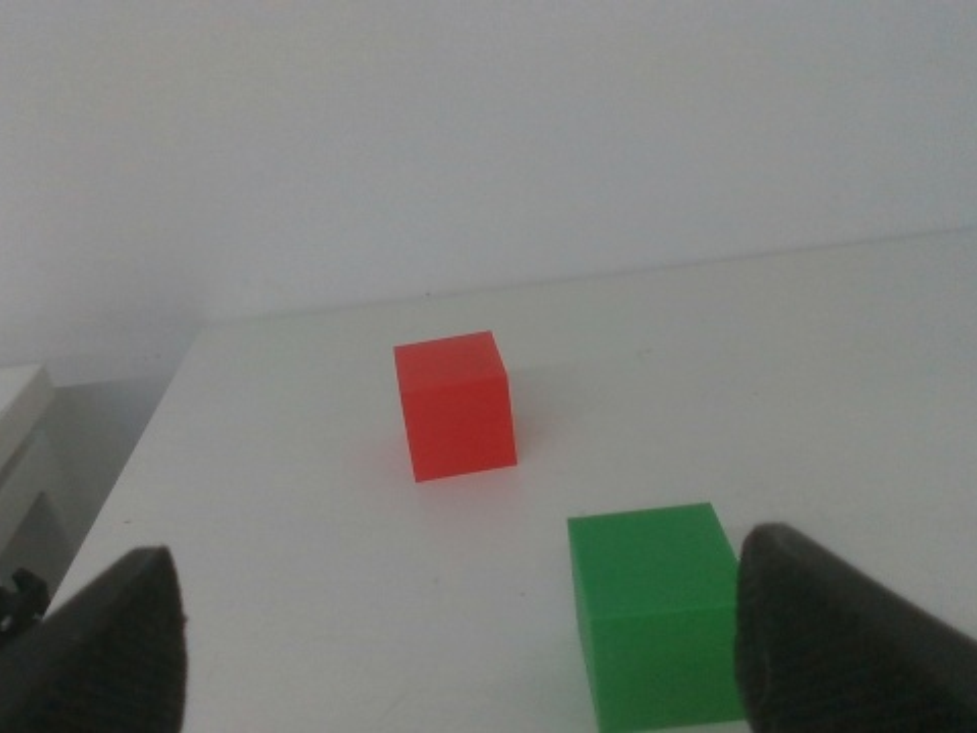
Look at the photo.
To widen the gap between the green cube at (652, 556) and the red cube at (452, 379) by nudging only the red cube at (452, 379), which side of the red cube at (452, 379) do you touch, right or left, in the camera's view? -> right
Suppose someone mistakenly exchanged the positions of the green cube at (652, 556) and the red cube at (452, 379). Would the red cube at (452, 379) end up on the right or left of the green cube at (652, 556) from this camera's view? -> right
